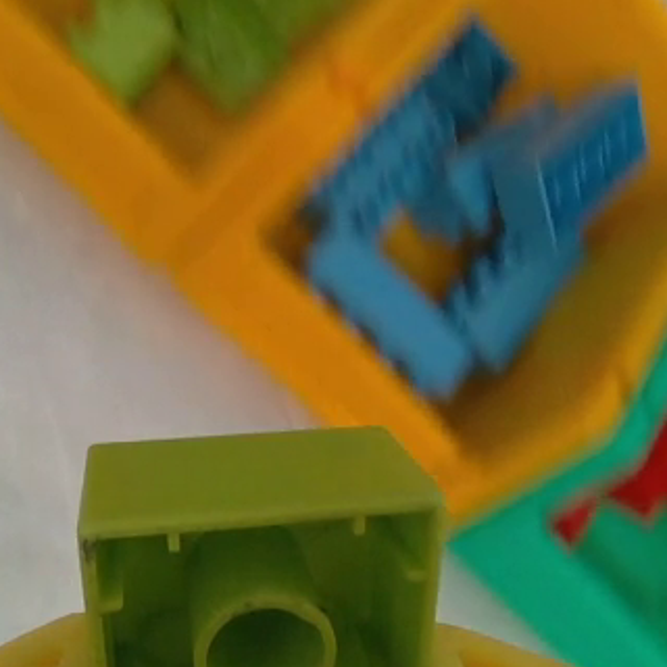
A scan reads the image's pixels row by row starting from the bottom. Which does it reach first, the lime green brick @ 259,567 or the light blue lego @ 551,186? the lime green brick
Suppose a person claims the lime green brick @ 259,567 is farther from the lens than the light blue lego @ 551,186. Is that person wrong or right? wrong
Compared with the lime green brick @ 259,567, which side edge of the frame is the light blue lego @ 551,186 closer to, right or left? right
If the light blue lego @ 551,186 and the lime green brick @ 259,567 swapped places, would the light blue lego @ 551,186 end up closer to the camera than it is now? yes
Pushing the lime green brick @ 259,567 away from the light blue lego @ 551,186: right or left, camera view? left
